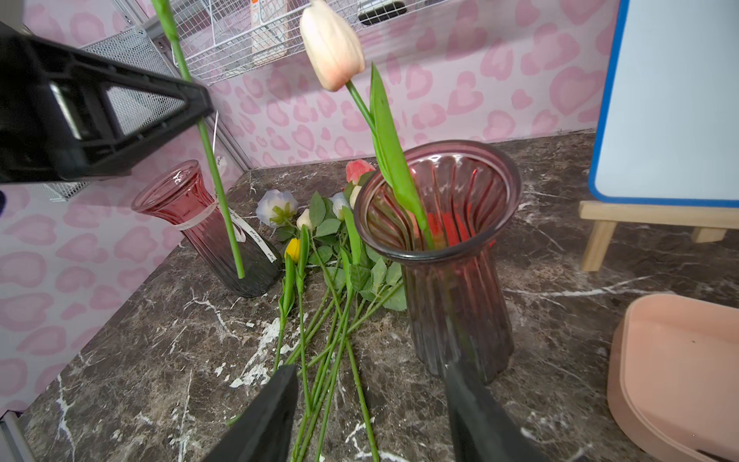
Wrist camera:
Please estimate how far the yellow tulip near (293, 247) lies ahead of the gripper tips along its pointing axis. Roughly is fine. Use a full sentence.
The along-axis distance from the fingertips to the yellow tulip near (293, 247) works out to 35 centimetres.

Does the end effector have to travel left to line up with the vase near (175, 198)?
Yes.

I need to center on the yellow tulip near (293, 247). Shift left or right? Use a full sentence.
For alignment with the yellow tulip near (293, 247), the direction of travel is left.

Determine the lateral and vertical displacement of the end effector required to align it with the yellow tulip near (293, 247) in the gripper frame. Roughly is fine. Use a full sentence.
In the gripper's frame, pointing the fingers straight at the yellow tulip near (293, 247) calls for a shift of 14 centimetres left and 15 centimetres down.

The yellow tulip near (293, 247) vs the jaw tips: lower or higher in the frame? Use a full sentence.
In the frame, the yellow tulip near (293, 247) appears higher than the jaw tips.

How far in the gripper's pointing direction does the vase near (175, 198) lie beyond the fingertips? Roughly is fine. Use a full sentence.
Along the tool axis, the vase near (175, 198) sits beyond the tool tip by 25 centimetres.

